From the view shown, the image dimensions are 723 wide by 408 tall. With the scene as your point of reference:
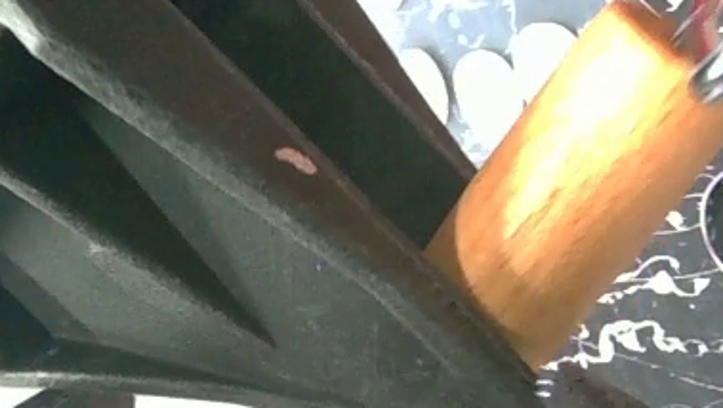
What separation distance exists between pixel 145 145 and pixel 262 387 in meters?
0.036

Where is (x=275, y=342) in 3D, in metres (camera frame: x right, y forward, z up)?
(-0.012, 0.110, -0.019)

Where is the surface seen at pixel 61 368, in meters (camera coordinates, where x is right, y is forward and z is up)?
(-0.044, 0.119, -0.024)

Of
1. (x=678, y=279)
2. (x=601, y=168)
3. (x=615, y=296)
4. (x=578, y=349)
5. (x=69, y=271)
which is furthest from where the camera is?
(x=578, y=349)

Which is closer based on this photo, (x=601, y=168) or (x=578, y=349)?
(x=601, y=168)

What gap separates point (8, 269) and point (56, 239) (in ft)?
0.043

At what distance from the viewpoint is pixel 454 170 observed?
12.3 centimetres

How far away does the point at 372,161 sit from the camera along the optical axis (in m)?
0.127

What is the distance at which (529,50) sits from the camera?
1.710 ft

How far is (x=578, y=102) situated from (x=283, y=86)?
0.052 meters

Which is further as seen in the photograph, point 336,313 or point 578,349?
point 578,349

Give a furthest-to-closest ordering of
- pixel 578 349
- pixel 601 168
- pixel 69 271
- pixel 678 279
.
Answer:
pixel 578 349 → pixel 678 279 → pixel 69 271 → pixel 601 168

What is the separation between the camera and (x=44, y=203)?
4.01 inches

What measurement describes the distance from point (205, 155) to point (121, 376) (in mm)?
41

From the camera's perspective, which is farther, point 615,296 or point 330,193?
point 615,296

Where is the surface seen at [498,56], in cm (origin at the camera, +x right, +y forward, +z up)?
(8.9, 54.8, 9.5)

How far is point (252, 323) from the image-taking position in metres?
0.109

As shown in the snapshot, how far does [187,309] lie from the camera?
110mm

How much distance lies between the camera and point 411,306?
9.8cm

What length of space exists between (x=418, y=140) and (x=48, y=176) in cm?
5.2

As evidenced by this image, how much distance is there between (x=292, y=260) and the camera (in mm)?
103

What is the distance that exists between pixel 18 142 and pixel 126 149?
0.013m

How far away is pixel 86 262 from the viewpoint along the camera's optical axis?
117 millimetres
